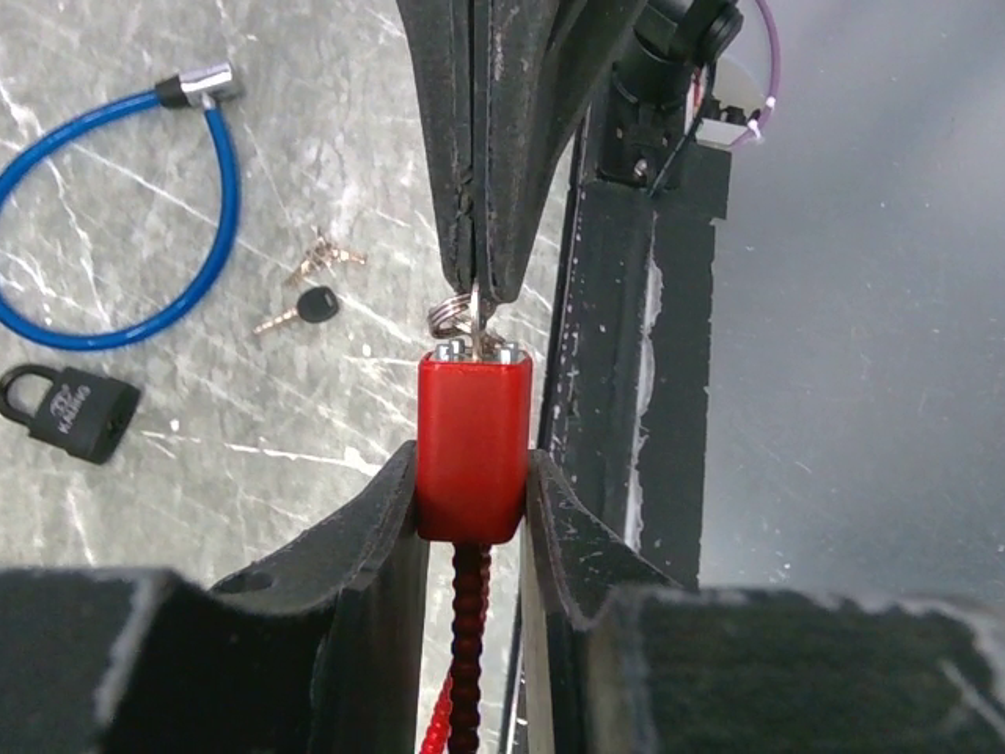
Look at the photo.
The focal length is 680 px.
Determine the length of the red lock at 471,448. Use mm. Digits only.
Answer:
29
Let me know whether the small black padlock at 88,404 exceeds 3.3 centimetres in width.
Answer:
Yes
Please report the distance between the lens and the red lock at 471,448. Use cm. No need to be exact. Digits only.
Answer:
11
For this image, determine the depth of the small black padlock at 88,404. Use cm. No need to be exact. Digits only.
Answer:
44
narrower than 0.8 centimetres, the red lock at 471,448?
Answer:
No
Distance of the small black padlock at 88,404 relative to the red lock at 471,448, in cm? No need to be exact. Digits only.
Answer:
43
